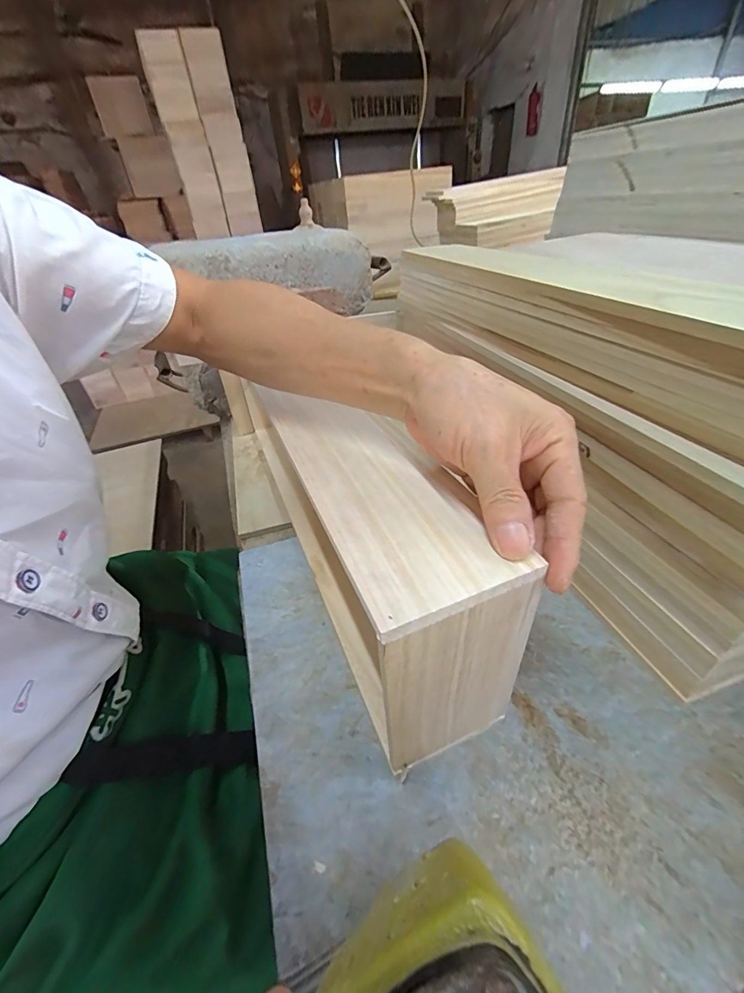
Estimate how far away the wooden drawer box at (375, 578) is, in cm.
32.8
